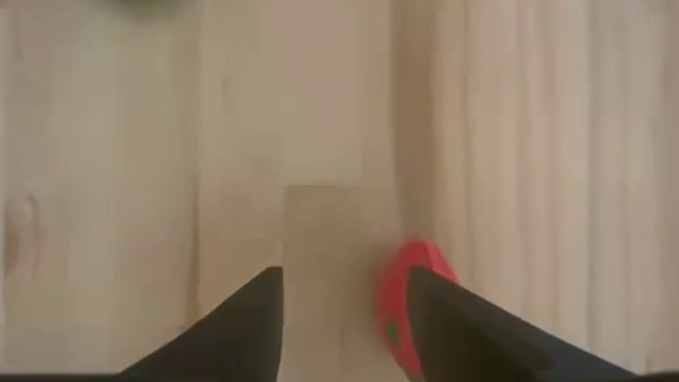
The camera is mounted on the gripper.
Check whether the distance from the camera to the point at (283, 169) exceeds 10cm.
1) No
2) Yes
2)
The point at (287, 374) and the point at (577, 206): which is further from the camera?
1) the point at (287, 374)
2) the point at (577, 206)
2)
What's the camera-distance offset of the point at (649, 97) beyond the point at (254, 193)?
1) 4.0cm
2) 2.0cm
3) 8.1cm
3)
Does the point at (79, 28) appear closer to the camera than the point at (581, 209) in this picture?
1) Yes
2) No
1)
